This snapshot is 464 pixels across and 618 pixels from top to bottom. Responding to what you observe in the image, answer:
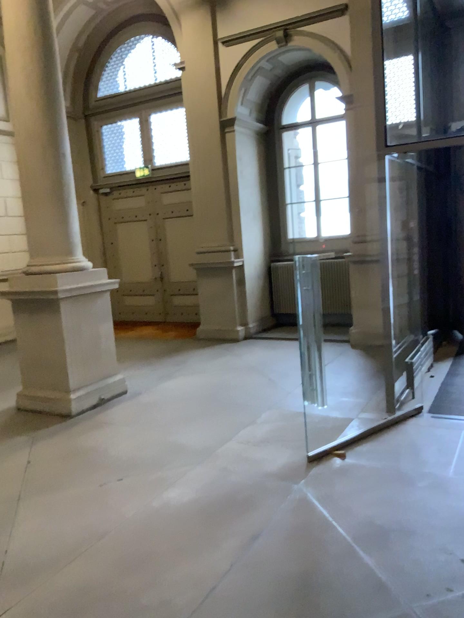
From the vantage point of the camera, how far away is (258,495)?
135 inches

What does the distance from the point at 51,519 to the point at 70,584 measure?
0.73m

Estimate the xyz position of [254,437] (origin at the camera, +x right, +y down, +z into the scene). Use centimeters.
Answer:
(18, 110, 438)

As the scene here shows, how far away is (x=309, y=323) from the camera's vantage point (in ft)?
12.4

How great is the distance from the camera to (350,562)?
2.66 m

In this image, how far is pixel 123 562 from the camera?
281 centimetres

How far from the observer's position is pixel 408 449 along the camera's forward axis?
3.94 m

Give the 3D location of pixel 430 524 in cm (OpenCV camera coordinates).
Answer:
(112, 123, 295)

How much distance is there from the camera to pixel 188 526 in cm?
311

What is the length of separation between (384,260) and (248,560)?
2.82 m

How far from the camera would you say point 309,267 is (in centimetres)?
379

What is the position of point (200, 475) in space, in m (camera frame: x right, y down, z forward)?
(-0.23, 1.22, 3.76)

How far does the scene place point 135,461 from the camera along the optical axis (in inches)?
161

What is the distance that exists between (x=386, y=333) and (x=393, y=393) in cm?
54

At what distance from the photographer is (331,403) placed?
4.92 meters

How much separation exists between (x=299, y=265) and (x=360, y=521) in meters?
1.74

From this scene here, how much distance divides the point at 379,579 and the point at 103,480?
208 centimetres
